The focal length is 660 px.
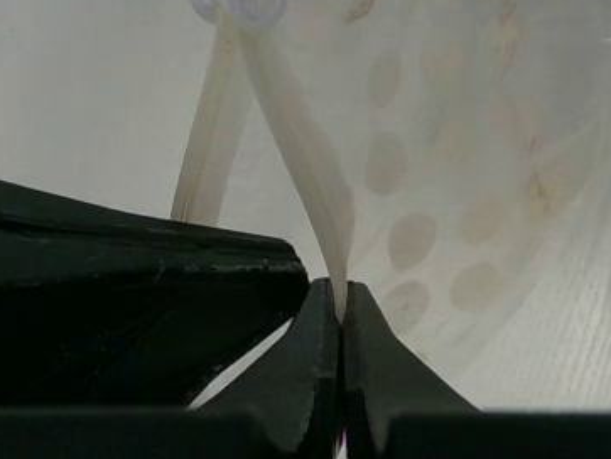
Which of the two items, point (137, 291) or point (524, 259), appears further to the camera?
point (524, 259)

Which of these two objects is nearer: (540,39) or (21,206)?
(21,206)

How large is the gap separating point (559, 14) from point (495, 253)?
0.102 m

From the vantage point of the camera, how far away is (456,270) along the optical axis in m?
0.289

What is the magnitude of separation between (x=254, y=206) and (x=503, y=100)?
0.132 meters

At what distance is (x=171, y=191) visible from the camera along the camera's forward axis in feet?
1.170

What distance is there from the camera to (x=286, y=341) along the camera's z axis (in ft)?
0.352

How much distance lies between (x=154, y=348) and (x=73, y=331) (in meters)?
0.018

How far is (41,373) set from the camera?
11.6 cm

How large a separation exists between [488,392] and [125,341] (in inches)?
8.83

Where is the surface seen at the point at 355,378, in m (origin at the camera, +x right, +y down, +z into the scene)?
(0.007, 0.020, 0.091)

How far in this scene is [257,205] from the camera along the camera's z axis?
0.330 m

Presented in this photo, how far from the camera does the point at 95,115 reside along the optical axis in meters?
0.367

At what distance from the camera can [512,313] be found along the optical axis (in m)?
0.291

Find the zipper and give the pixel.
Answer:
[296,161]

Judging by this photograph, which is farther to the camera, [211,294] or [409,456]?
[211,294]

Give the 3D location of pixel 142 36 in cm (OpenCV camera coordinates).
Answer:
(-8.3, -9.9, 34.1)

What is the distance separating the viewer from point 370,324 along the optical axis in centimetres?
11.4
